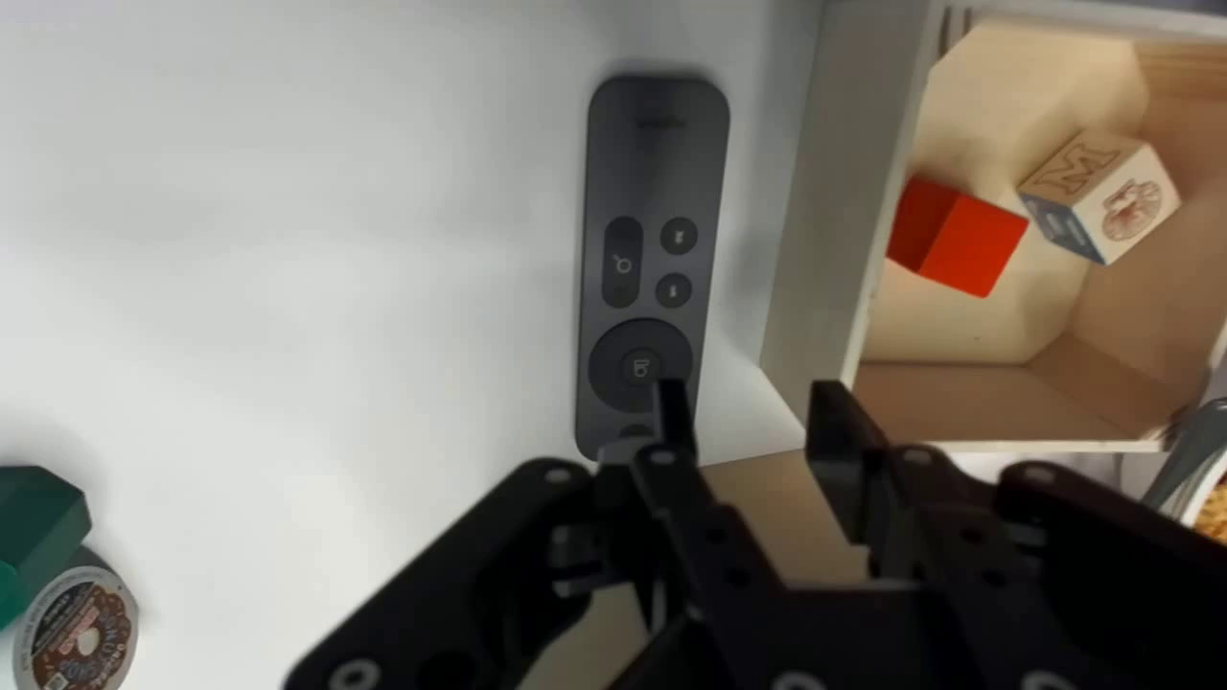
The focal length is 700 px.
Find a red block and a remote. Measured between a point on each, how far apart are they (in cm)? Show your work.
Red block: pixel (969, 244), depth ≈ 22.6 cm
Remote: pixel (655, 173), depth ≈ 22.7 cm
Difference across the image ≈ 10.3 cm
Depth difference = 22.7 - 22.6 = 0.1 cm
Total distance = sqrt(difference across the image^2 + depth difference^2) = sqrt(10.3^2 + 0.1^2) = 10.3 cm
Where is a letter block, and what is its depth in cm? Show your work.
Location: (1101, 195)
Edge pixels: (1061, 148), (1139, 241)
Apparent size = sqrt((1139 - 1061)^2 + (241 - 148)^2) = 121 px
Physical size ≈ 4.0 cm
Distance = focal length * physical size / apparent size = 700 * 4.0 / 121 = 23.1 cm
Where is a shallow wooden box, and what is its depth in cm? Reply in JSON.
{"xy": [815, 219], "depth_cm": 22.5}
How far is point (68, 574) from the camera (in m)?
0.24
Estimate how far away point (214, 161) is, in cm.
21.3
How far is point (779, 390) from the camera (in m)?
0.25
